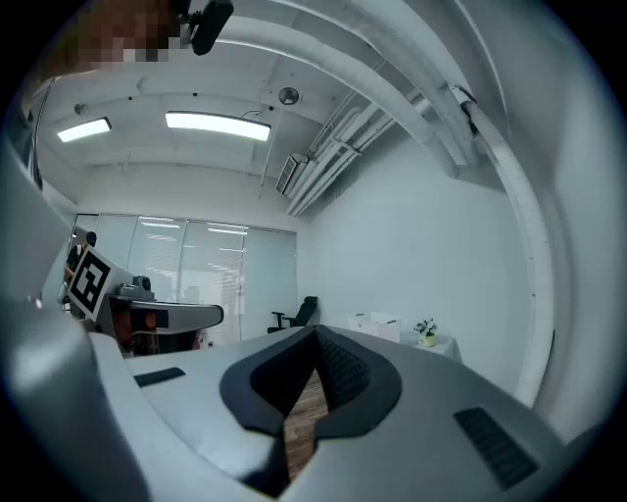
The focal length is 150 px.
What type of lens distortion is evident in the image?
Strong fisheye distortion
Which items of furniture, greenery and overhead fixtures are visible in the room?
Chair, tables, potted plant, ceiling lights, pipes
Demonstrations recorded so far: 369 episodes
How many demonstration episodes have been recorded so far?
369 episodes
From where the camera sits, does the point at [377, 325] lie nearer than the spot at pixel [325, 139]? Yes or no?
Yes
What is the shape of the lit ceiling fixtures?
Long rectangles
